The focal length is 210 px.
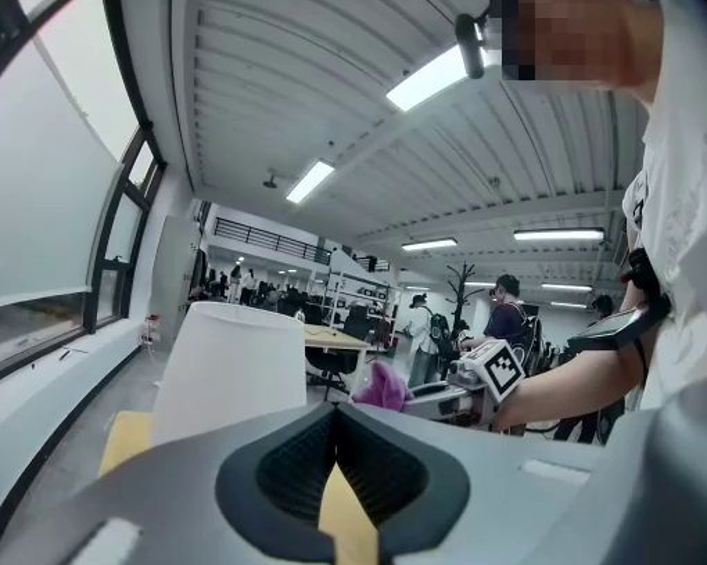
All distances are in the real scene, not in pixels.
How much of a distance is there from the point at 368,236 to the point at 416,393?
4630 mm

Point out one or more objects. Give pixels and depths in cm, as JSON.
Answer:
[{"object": "shade", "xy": [229, 367], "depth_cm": 16.3}, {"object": "cloth", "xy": [383, 385], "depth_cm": 26.7}]

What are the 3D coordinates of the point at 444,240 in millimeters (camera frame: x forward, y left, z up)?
(3474, -1555, 733)

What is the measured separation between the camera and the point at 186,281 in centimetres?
250.1

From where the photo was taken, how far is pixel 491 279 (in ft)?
16.812

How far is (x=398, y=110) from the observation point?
159.1 cm

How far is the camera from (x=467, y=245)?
166.99 inches

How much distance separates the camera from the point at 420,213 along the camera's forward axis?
3458mm

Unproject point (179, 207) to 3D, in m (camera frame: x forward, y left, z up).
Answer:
(2.580, 2.686, 1.256)

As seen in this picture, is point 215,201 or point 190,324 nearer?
point 190,324

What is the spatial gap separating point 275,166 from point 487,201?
3016 mm

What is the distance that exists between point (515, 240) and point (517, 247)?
1.196ft

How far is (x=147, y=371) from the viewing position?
4.881 ft

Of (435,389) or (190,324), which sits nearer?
(190,324)

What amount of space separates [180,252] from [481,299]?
21.432ft

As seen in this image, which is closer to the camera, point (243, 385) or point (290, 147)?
point (243, 385)

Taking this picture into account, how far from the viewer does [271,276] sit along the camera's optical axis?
466.5 cm

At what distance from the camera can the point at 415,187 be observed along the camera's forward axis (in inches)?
108.62
